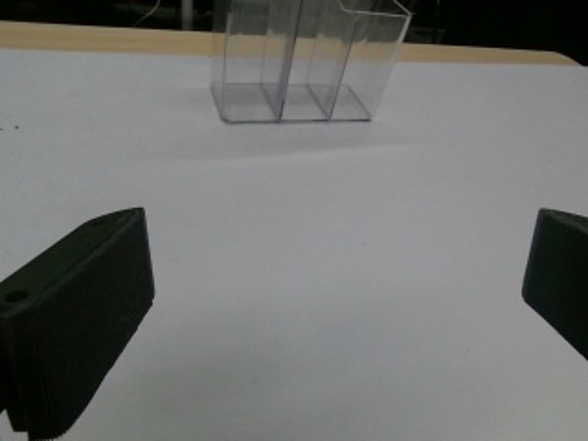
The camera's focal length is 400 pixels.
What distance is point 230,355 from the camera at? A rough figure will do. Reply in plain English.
7 in.
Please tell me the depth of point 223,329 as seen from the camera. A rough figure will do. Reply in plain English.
Somewhere near 7 in.
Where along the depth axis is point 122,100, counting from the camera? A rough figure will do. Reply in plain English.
Point 122,100 sits about 12 in away.
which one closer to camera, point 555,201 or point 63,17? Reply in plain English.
I'd say point 555,201.
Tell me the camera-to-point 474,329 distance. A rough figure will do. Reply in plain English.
Its depth is about 8 in.
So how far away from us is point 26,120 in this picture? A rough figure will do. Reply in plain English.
Estimated at 10 in.
